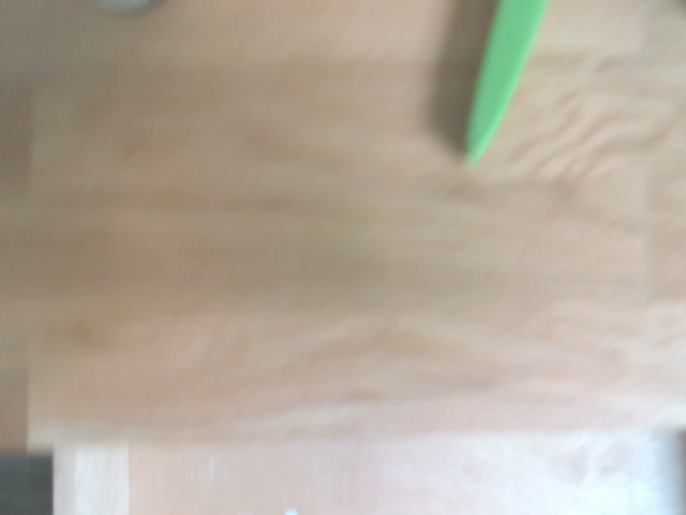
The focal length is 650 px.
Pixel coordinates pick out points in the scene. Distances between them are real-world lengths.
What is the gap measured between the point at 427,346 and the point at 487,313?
0.027 m

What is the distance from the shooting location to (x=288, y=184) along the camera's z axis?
26.2 centimetres

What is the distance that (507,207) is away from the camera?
10.23 inches

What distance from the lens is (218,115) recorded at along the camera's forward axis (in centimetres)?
26.3

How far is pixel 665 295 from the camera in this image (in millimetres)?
259

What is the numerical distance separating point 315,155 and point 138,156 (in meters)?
0.071

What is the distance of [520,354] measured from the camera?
0.852 feet

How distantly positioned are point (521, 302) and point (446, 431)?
6.0cm

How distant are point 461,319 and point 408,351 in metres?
0.025

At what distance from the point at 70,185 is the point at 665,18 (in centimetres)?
24.4

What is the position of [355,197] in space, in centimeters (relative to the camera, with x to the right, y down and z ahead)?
(0.4, -2.2, 26.1)

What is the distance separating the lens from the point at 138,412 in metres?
0.260

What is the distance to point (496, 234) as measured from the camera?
0.852 ft

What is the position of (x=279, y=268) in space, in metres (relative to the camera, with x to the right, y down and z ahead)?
(-0.026, 0.007, 0.261)

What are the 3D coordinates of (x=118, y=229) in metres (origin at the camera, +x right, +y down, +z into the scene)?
(-0.091, -0.009, 0.262)

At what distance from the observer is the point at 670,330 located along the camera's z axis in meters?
0.259

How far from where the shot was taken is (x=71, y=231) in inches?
10.33

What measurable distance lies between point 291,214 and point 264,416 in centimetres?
8.2
